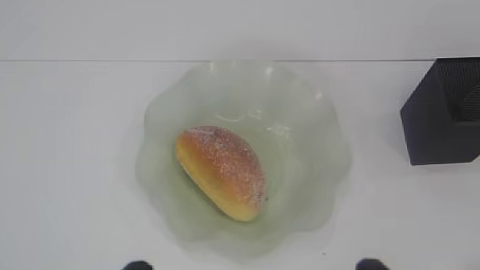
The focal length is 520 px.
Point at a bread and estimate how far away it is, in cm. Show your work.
Position in the image: (219, 161)
Edge pixels: (188, 130), (262, 204)
Size in the image = sqrt((262 - 188)**2 + (204 - 130)**2) = 105 px
Real size ~ 10.7 cm
Distance from the camera = focal length * real size / size in the image = 520 * 10.7 / 105 = 53.0 cm
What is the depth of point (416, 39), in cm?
66.3
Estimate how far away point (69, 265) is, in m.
0.53
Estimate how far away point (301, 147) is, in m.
0.58
